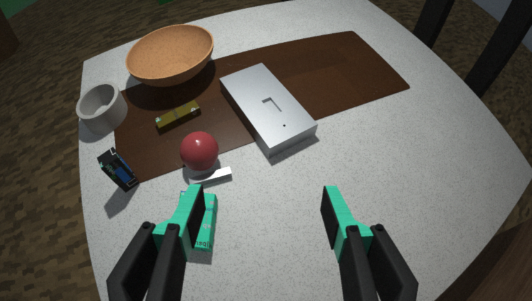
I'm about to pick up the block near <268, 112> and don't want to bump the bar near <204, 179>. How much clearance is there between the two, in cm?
Roughly 6 cm
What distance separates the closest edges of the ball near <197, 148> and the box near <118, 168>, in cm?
Roughly 8 cm
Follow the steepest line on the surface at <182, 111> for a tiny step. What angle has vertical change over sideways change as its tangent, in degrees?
Roughly 1°
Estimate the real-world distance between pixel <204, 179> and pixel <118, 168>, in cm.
Roughly 12 cm
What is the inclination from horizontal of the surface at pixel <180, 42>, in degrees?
Roughly 47°
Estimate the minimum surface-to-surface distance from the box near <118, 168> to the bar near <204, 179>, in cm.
Roughly 8 cm
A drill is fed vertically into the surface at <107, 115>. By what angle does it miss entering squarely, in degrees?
Roughly 90°
